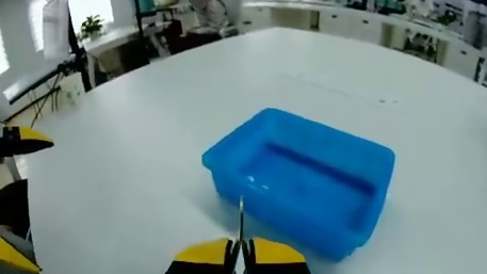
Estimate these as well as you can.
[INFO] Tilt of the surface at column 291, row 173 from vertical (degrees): 89 degrees
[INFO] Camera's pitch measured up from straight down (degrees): 53 degrees
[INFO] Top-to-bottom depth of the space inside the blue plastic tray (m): 0.05 m
